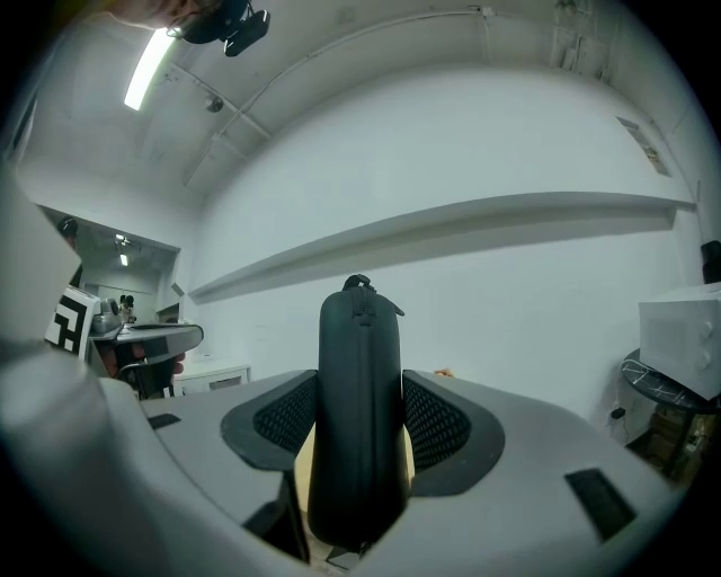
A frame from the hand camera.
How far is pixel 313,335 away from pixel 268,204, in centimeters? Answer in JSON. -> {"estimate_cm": 98.5}
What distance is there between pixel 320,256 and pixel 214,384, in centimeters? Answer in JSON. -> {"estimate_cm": 186.9}
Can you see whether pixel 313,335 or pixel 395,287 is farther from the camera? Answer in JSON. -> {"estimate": "pixel 313,335"}
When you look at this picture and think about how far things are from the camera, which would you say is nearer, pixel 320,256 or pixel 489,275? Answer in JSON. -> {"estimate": "pixel 489,275"}
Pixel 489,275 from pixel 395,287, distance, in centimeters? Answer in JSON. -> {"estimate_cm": 42.3}
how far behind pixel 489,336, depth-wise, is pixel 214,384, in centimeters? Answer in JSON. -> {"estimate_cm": 76.6}
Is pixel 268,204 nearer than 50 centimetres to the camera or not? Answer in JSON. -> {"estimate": false}
